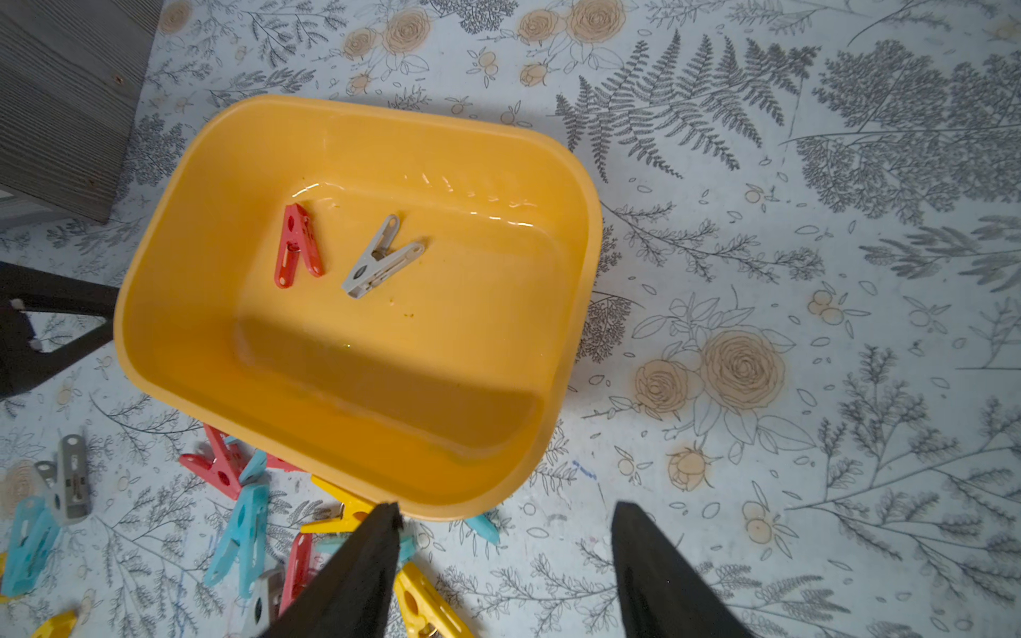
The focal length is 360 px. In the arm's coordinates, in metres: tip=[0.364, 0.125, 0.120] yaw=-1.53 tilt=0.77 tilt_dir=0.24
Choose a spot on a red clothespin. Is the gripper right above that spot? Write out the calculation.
Red clothespin: at (295, 235)
Spot straight below the gripper: (544, 476)
Gap right in the image ≈ -0.164 m
Gap up in the image ≈ 0.141 m
Image right, in the arm's axes = (cos(yaw), sin(yaw)) = (cos(-1.53), sin(-1.53)) = (0.041, -0.999)
Image up, in the arm's axes = (-sin(yaw), cos(yaw)) = (0.999, 0.041)
Move = gap right × image right + gap up × image up = -0.164 × (0.041, -0.999) + 0.141 × (0.999, 0.041) = (0.134, 0.170) m
Goal = tip + move = (0.364, 0.125) + (0.134, 0.170) = (0.498, 0.295) m
Length of the move = √(0.134² + 0.170²) = 0.216 m
Lined up (within 0.02 m)? 0.216 ≥ 0.02, so no
